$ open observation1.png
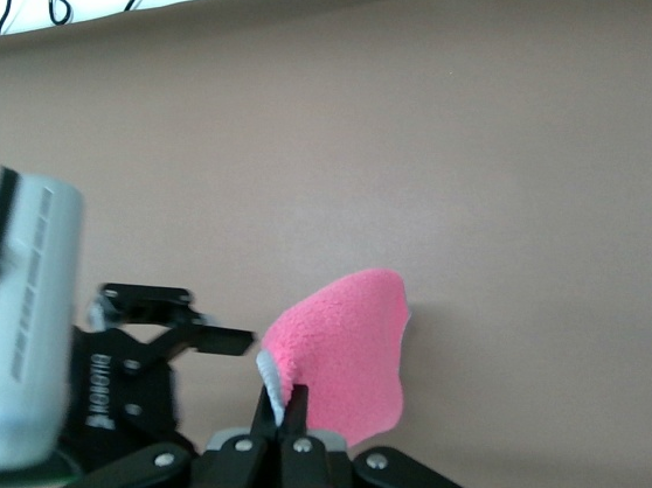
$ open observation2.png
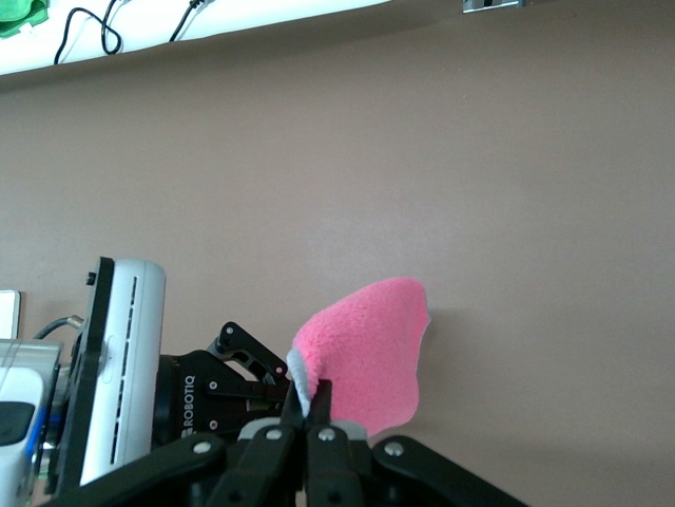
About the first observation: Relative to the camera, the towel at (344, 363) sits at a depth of eighteen centimetres.
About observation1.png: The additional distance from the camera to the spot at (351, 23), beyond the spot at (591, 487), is fourteen centimetres.
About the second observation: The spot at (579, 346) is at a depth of forty-seven centimetres.
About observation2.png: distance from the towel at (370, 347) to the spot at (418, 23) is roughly fifty-six centimetres
